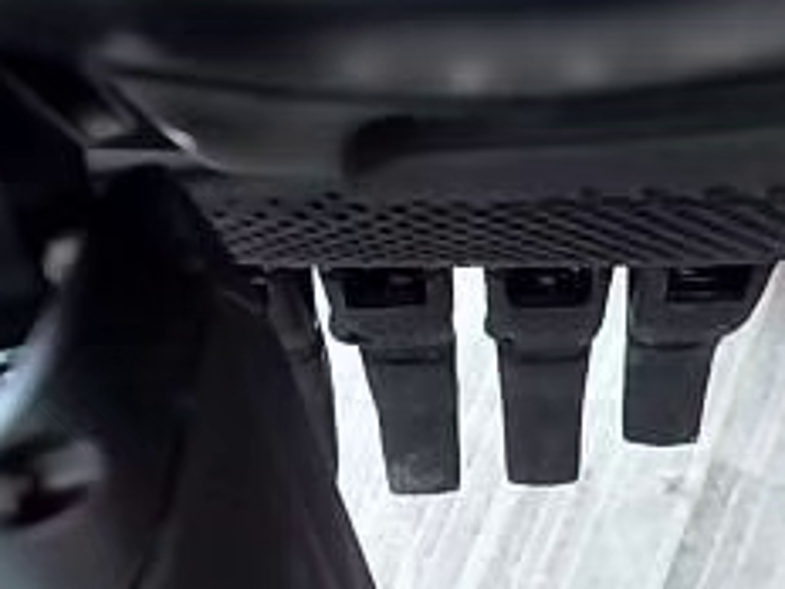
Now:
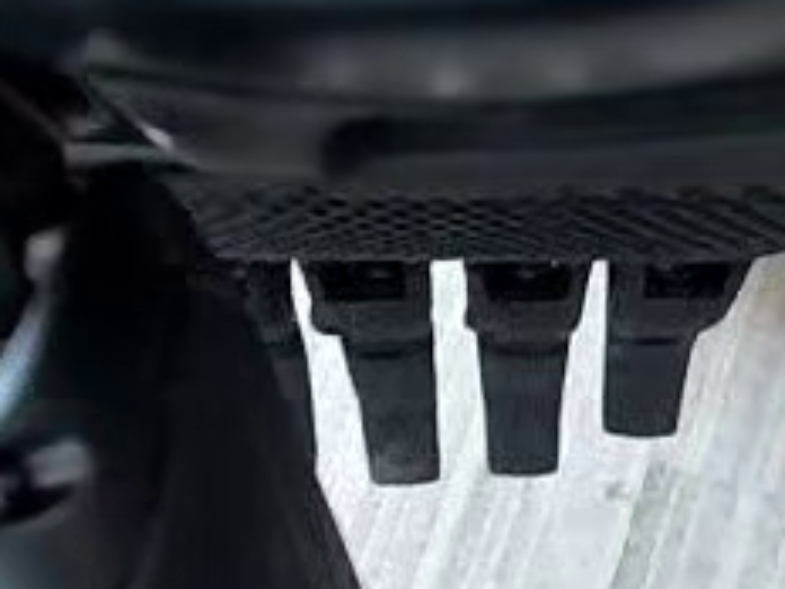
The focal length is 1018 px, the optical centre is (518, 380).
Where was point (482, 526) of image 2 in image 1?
[535, 518]
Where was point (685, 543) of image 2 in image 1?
[739, 544]
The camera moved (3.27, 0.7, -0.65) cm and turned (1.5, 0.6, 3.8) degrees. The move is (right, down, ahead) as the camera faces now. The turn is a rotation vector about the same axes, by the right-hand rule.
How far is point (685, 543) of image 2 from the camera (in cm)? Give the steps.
Same point in image 1: (739, 544)
Lens distortion: small
Corrected for the turn = (739, 544) rotated by (-1.5, -0.6, -3.8) degrees = (740, 556)
Shift in x = 740 − 685 = 55 px
Pixels from centre = 740 − 518 = 222 px
Depth = (focal length × move right − pixels from centre × move ahead) / shift = (1018 × 3.27 − 222 × (-0.65)) / 55 = (3328.86 − (-144.3)) / 55 = 3473.16 / 55 = 63.1 cm
